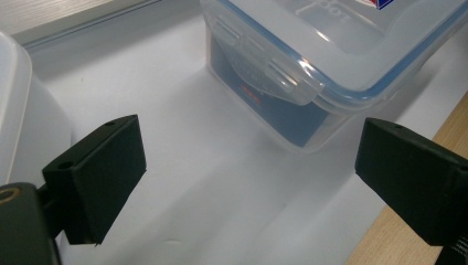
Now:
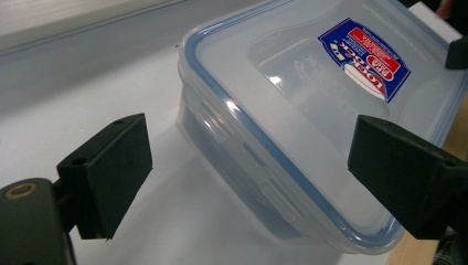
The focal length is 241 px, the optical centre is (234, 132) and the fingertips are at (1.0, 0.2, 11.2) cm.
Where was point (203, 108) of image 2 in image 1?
[220, 22]
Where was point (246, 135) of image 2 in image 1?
[249, 30]
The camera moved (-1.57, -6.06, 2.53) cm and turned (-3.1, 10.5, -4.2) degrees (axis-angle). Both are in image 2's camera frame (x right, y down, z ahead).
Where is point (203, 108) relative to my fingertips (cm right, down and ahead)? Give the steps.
Same point in image 1: (220, 22)
Lens distortion: small
Corrected for the turn = (220, 22) rotated by (3.1, -10.5, 4.2) degrees = (183, 0)
Shift in y = 0 - 108 = -108 px
Pixels from centre = 0 - 132 = -132 px
Depth = (focal length · move down - pixels from centre · move ahead) / shift = (241 · (-6.06) - (-132) · 2.53) / (-108) = (-1460.46 - (-333.96)) / (-108) = -1126.5 / (-108) = 10.4 cm
Right of the camera = (x - centre x) · depth / focal length = (203 - 234) · 10.4 / 241 = -1.3 cm
Down from the camera = (y - centre y) · depth / focal length = (108 - 132) · 10.4 / 241 = -1.0 cm
Offset = (right, down, depth) - fingertips = (-1.3, -1.0, 10.4) - (1.0, 0.2, 11.2) = (-2.3, -1.2, -0.8) cm
Between the fingers? maybe
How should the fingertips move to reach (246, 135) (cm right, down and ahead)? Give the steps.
Same point in image 1: (249, 30)
Lens distortion: small
Corrected for the turn = (249, 30) rotated by (3.1, -10.5, 4.2) degrees = (213, 14)
Shift in y = 14 - 135 = -121 px
Pixels from centre = 14 - 132 = -118 px
Depth = (focal length · move down - pixels from centre · move ahead) / shift = (241 · (-6.06) - (-118) · 2.53) / (-121) = (-1460.46 - (-298.54)) / (-121) = -1161.92 / (-121) = 9.6 cm
Right of the camera = (x - centre x) · depth / focal length = (246 - 234) · 9.6 / 241 = 0.5 cm
Down from the camera = (y - centre y) · depth / focal length = (135 - 132) · 9.6 / 241 = 0.1 cm
Offset = (right, down, depth) - fingertips = (0.5, 0.1, 9.6) - (1.0, 0.2, 11.2) = (-0.5, -0.1, -1.6) cm
Between the fingers? yes
